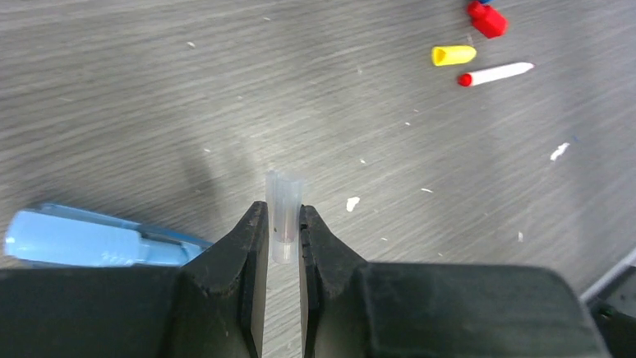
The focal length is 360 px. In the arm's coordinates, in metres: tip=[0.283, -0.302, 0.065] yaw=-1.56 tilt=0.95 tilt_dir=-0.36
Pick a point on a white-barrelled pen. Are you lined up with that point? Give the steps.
White-barrelled pen: at (480, 76)
Where the gripper would land if it went straight down: (281, 211)
Offset right in the image ≈ 0.176 m
Offset up in the image ≈ 0.084 m
Image right, in the arm's axes = (cos(yaw), sin(yaw)) = (cos(-1.56), sin(-1.56)) = (0.011, -1.000)
Image up, in the arm's axes = (-sin(yaw), cos(yaw)) = (1.000, 0.011)
Move = offset right × image right + offset up × image up = 0.176 × (0.011, -1.000) + 0.084 × (1.000, 0.011) = (0.086, -0.175) m
Goal = tip + move = (0.283, -0.302) + (0.086, -0.175) = (0.369, -0.477) m
Distance to move = √(0.086² + (-0.175)²) = 0.195 m
Lined up (within 0.02 m)? 0.195 ≥ 0.02, so no
